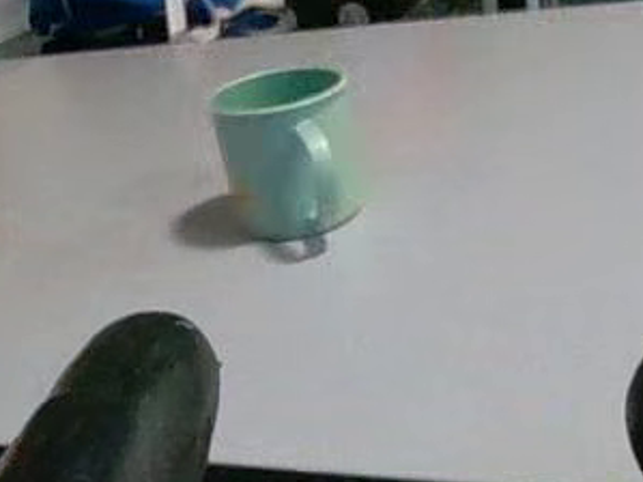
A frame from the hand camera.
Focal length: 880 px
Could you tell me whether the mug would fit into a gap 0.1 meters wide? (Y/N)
Y
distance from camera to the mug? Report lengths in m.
0.440
